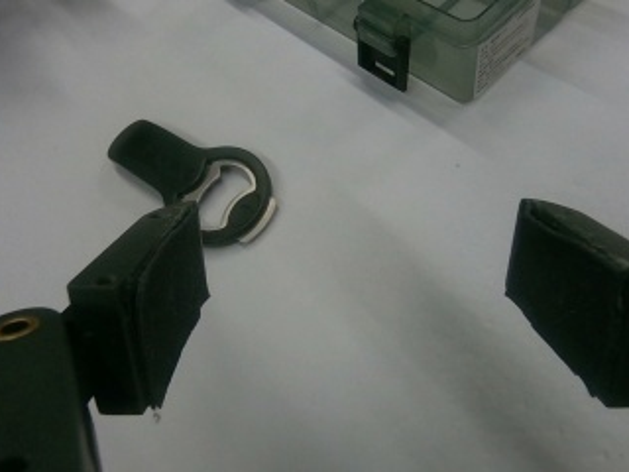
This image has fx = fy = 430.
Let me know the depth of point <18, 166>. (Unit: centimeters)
23.7 cm.

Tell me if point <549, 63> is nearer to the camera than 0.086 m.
No.

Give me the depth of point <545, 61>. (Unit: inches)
6.8 in.

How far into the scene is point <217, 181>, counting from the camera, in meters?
0.190 m.

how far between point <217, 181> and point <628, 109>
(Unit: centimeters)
16.5 cm.

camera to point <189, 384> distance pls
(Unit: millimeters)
152 mm.

